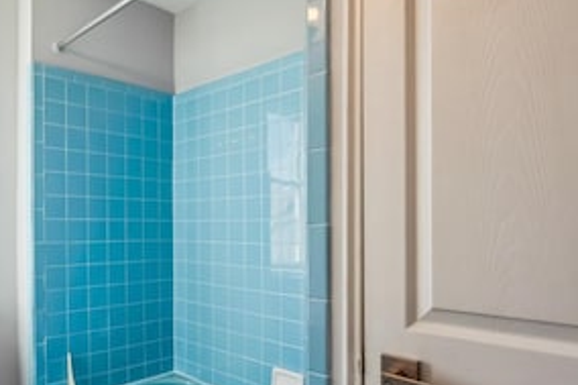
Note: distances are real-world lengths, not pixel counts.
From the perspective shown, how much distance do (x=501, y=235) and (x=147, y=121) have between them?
1.99 m

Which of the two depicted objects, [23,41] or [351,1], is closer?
[351,1]

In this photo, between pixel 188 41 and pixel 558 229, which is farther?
pixel 188 41

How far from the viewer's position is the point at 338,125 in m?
1.05

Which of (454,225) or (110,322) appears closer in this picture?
(454,225)

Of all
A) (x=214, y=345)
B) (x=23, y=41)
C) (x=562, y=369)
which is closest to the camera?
(x=562, y=369)

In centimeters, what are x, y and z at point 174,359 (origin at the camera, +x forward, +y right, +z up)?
(252, -68, -95)

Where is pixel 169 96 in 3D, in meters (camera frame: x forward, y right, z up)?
(2.59, -0.71, 0.53)

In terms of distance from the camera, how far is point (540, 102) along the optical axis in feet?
2.76

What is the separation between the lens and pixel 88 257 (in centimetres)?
211

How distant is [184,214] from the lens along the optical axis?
2537mm

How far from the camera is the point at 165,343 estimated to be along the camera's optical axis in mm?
2484

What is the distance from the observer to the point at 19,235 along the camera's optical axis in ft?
6.55

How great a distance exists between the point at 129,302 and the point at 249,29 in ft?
4.89

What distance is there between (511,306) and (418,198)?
9.2 inches

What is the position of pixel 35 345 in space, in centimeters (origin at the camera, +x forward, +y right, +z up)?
(189, -116, -69)

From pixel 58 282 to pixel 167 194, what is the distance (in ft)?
2.63

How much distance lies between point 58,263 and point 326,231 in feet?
4.92

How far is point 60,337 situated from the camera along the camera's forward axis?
1.96 meters

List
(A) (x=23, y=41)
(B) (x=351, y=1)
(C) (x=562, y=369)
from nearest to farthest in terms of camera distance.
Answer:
(C) (x=562, y=369)
(B) (x=351, y=1)
(A) (x=23, y=41)

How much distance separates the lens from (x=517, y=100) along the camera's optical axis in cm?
86

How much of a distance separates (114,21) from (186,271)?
137 cm

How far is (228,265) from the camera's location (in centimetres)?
232
